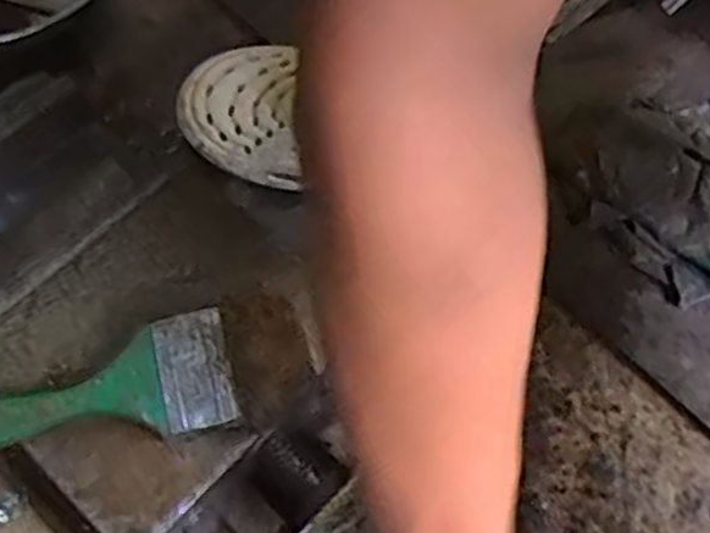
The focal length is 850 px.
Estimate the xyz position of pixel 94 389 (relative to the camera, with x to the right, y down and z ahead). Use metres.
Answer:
(-0.131, 0.062, 0.428)

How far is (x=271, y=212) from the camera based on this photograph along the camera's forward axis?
2.154 feet

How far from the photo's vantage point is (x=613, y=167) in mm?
616

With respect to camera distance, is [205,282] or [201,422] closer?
[201,422]

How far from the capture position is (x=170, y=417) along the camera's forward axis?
426 mm

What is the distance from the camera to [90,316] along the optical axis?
1.555ft

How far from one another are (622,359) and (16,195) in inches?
16.69

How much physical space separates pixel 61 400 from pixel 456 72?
0.295 meters

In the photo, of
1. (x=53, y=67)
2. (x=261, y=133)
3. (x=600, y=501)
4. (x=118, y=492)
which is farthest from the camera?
(x=53, y=67)

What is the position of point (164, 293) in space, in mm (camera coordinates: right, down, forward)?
(-108, 15, 481)

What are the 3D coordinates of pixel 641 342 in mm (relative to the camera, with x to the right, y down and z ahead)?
(193, 51, 586)

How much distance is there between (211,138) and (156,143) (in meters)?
0.089

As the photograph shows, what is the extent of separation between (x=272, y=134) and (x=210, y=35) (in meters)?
0.221

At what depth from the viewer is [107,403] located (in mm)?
429

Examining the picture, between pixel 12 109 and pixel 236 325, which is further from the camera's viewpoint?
pixel 12 109

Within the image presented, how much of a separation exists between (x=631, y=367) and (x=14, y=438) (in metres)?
0.385

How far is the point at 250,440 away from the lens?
0.438 meters

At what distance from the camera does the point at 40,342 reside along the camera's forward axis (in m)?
0.469

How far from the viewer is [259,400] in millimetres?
422

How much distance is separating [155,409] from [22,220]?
22.1cm

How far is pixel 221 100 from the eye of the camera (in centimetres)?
65.1

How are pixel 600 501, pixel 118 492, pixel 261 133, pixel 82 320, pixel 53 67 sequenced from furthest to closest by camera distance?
pixel 53 67, pixel 261 133, pixel 600 501, pixel 82 320, pixel 118 492
